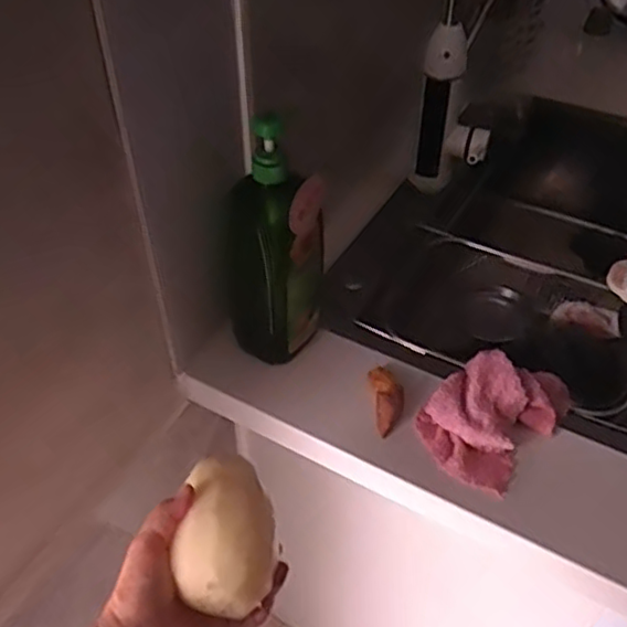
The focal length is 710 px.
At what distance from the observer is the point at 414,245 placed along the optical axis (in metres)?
0.94

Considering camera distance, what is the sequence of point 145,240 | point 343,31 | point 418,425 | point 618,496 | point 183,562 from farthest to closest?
1. point 343,31
2. point 618,496
3. point 418,425
4. point 145,240
5. point 183,562

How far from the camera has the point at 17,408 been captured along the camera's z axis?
589 millimetres

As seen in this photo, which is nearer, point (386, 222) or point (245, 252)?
point (245, 252)

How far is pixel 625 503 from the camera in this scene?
89.7cm

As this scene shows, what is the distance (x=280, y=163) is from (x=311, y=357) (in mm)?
239

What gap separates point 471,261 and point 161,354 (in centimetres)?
42.5

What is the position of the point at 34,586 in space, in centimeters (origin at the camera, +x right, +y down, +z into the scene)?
(-26.2, 25.7, 66.6)

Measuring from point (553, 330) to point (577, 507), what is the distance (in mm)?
231

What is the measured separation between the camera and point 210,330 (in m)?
0.80

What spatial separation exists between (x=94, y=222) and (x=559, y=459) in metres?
0.65

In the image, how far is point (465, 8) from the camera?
3.644ft

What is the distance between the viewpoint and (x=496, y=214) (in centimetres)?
127.8

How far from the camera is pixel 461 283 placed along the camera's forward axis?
901 mm

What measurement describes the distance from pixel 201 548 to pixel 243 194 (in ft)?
1.20

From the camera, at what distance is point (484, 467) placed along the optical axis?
69.5 cm

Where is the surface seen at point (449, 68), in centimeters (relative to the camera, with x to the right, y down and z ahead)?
(17.1, -30.7, 89.3)

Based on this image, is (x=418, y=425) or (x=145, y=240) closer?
(x=145, y=240)

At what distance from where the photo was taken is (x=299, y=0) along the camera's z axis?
0.99 meters

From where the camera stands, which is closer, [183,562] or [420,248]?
[183,562]

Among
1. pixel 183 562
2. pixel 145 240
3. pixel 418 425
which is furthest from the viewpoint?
pixel 418 425

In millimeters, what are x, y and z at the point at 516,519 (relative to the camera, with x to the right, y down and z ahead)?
(258, 262, 917)

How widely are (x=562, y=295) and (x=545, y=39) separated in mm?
752
